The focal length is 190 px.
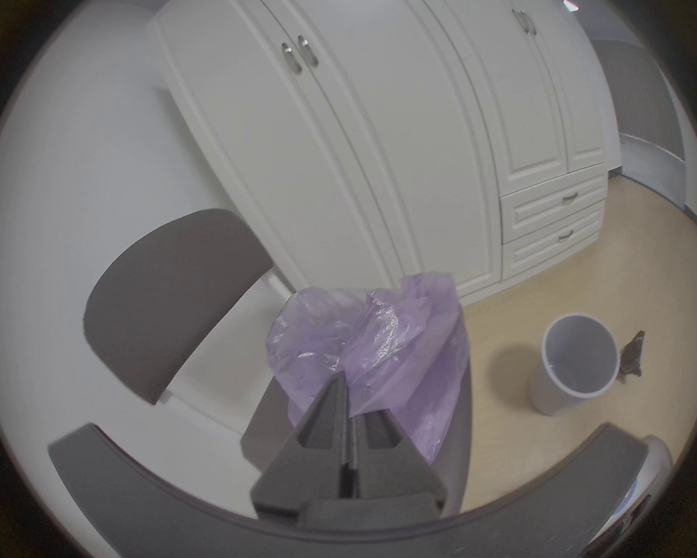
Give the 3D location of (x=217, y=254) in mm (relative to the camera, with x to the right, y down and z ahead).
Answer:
(-253, -50, 318)

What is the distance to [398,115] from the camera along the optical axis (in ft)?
1.26

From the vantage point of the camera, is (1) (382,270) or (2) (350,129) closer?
(2) (350,129)

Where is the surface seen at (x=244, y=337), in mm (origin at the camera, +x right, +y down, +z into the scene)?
(-387, 216, 635)

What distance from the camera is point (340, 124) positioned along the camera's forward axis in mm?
404

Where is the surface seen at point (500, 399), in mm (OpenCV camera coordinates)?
(480, 375, 426)

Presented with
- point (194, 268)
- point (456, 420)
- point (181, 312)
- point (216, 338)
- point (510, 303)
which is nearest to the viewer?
point (456, 420)

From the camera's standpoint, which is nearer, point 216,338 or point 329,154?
point 329,154

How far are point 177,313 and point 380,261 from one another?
56.8 centimetres

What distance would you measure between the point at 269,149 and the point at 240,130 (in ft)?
0.37

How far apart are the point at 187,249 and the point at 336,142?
434 millimetres

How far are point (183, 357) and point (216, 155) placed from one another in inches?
21.97

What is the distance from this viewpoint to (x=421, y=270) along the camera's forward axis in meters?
0.66

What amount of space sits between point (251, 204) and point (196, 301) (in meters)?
0.38

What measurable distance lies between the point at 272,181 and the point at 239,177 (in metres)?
0.11

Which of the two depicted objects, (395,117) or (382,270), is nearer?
(395,117)

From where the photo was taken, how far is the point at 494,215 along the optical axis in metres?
0.52

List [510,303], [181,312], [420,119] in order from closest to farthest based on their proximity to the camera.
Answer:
[181,312]
[420,119]
[510,303]

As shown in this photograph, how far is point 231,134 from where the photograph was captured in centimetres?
40.1

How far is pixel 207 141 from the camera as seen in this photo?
40.3 centimetres

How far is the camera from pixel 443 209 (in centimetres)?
52.8

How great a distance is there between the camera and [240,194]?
0.51m

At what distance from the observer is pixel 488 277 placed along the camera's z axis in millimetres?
667
